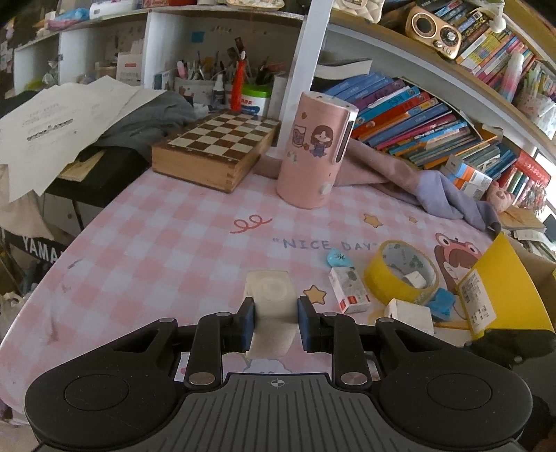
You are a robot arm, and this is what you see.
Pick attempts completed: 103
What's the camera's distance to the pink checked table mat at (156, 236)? 29.0 centimetres
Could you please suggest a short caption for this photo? A black gripper reaches over a pink table surrounded by books and craft supplies.
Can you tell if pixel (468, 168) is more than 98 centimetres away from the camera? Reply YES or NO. NO
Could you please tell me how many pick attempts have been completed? 103 pick attempts have been completed.
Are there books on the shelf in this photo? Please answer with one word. Yes
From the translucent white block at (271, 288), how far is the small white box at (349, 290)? 15.6 centimetres
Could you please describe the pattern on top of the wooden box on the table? It has a checkered pattern of light and dark squares.
